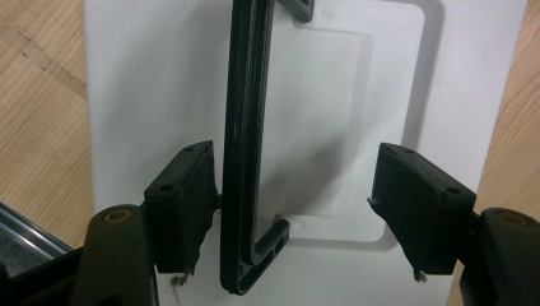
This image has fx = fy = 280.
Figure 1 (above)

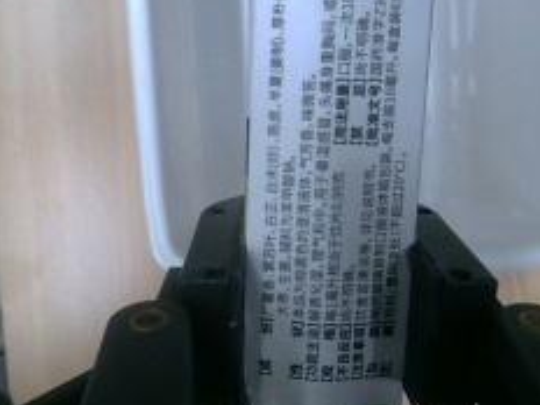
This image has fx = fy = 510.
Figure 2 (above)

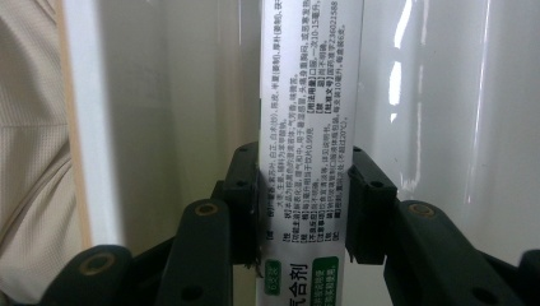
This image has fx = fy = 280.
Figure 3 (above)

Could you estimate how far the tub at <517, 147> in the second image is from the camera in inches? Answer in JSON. {"estimate_in": 13.2}
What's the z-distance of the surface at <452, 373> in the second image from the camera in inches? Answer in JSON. {"estimate_in": 3.1}
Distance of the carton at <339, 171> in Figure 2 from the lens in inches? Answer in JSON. {"estimate_in": 3.3}
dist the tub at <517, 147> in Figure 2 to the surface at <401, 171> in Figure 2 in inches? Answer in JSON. {"estimate_in": 11.4}
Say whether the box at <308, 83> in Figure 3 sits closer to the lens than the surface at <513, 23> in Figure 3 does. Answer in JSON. {"estimate": true}
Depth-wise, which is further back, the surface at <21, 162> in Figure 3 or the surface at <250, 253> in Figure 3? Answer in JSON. {"estimate": "surface at <21, 162> in Figure 3"}
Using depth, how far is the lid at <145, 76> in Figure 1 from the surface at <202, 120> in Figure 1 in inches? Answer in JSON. {"estimate_in": 1.3}
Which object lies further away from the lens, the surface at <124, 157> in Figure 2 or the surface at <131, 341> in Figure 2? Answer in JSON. {"estimate": "surface at <124, 157> in Figure 2"}
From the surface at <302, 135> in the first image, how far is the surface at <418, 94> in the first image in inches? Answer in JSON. {"estimate_in": 2.2}
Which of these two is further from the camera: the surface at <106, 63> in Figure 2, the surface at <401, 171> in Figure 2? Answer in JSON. {"estimate": "surface at <106, 63> in Figure 2"}
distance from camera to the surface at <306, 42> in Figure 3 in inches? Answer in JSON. {"estimate_in": 3.0}
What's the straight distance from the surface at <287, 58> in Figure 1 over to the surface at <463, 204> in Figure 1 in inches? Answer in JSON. {"estimate_in": 3.4}
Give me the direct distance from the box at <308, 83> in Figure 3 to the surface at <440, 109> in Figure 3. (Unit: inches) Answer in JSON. {"estimate_in": 5.5}
